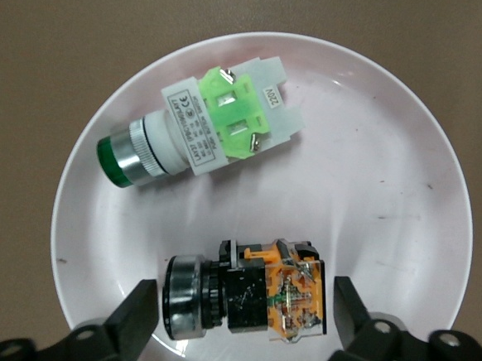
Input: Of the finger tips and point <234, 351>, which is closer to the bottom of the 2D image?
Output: point <234, 351>
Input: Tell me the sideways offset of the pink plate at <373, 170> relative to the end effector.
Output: 6.2 cm to the right
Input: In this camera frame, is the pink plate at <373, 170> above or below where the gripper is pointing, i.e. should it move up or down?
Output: up
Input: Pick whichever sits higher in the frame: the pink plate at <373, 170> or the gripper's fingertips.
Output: the pink plate at <373, 170>
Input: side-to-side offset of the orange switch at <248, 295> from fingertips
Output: 0.3 cm to the right
